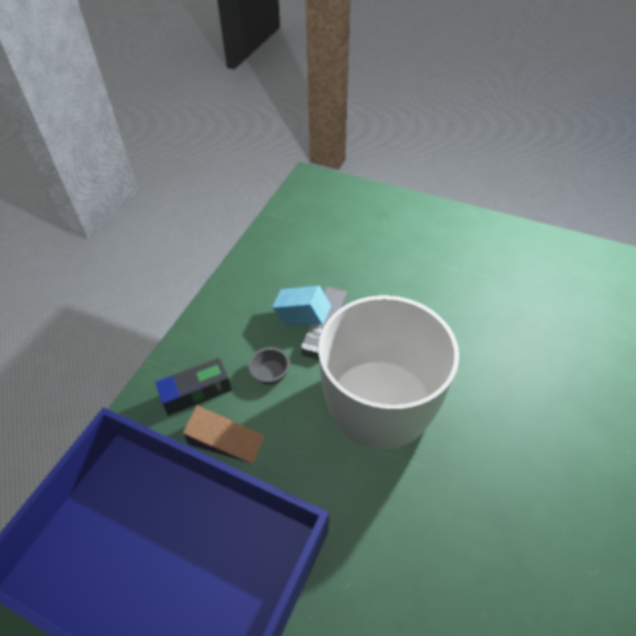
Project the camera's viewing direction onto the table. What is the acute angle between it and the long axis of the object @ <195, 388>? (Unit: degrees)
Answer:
65 deg
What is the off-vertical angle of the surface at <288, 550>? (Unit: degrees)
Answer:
90 deg
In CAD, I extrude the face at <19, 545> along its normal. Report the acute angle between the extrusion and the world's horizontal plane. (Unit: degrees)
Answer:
0 deg
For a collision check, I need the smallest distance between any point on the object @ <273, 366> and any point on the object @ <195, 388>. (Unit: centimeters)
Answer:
3.4 centimetres
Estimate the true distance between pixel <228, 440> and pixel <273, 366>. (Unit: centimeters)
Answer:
14.5 centimetres
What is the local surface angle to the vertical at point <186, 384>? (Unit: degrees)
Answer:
89 deg
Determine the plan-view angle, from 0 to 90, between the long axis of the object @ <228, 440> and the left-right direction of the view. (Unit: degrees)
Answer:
17 deg
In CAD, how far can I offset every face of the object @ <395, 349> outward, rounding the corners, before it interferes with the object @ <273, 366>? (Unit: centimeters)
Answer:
6.2 centimetres
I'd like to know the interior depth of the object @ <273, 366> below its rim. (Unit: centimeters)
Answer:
2.0 centimetres
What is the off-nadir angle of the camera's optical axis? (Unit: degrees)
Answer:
40 deg
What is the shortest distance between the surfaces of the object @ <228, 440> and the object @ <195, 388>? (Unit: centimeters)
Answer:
2.4 centimetres
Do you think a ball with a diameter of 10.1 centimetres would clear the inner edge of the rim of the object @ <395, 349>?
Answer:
yes
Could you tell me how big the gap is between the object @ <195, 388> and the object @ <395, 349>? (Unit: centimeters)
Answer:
14.1 centimetres
